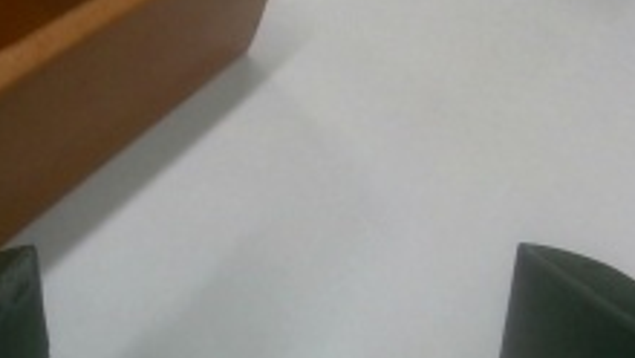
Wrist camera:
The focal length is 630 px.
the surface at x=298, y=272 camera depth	17.0 centimetres.
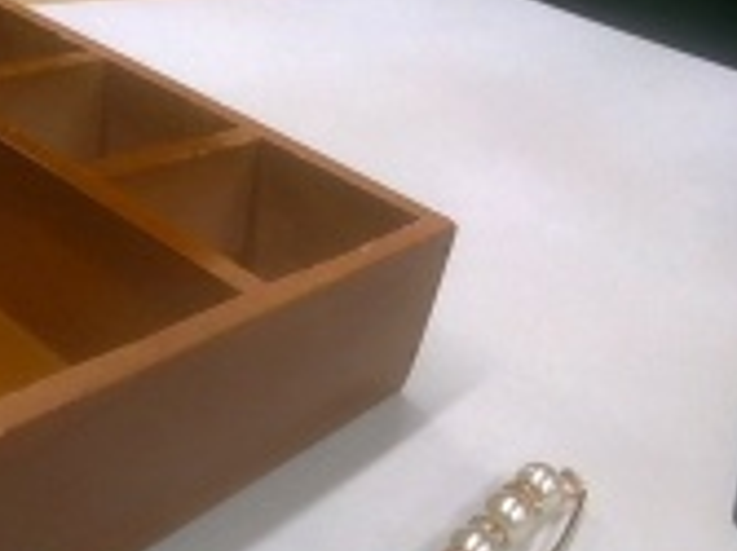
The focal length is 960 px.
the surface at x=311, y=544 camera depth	20.5 centimetres.
